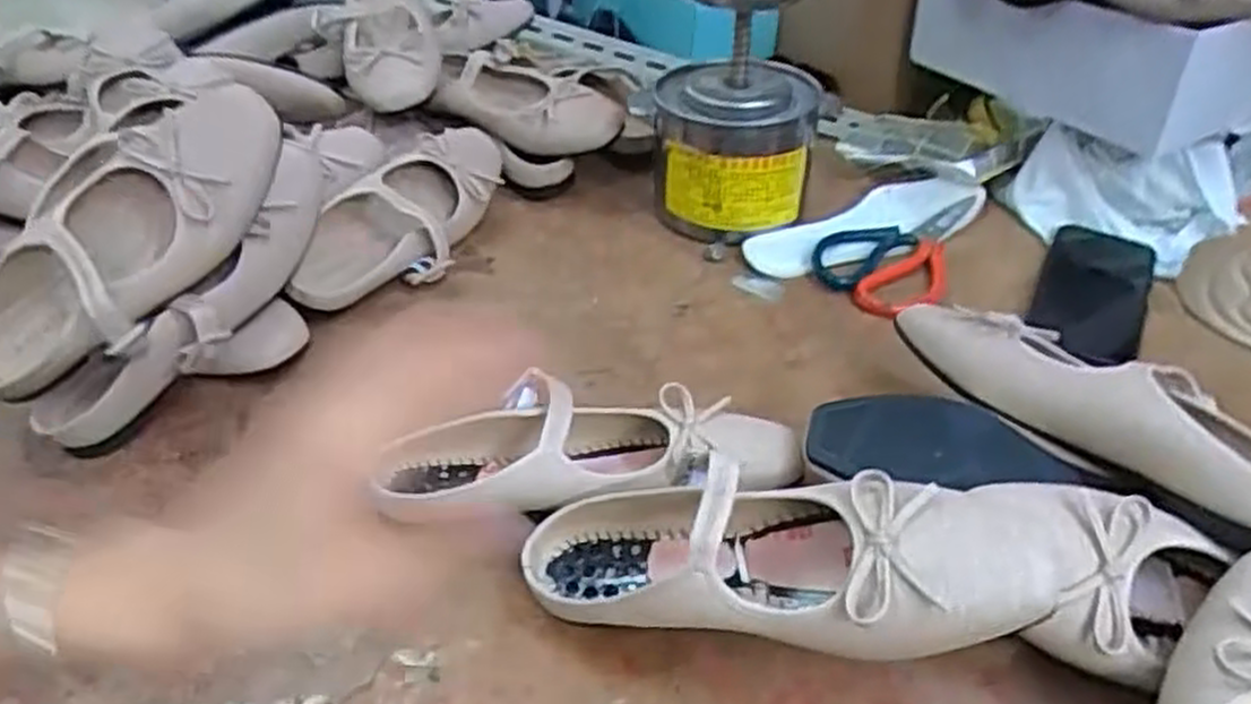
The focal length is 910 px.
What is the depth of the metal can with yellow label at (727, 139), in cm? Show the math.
Edges: (726, 60), (726, 237)
True size ≈ 15.0 cm
Apparent size = 237 − 60 = 177 px
Depth = focal length × true size ÷ apparent size = 910 × 15.0 ÷ 177 = 77.1 cm
